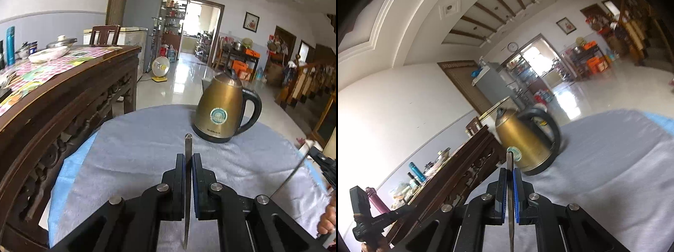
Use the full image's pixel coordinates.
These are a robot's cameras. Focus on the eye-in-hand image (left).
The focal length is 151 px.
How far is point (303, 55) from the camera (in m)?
3.990
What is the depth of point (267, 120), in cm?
210.9
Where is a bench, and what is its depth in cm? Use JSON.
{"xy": [141, 146], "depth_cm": 42.3}
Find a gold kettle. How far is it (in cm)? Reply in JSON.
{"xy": [220, 112], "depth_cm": 45.2}
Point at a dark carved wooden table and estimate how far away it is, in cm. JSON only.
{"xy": [63, 88], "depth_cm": 25.4}
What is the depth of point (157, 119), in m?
0.549
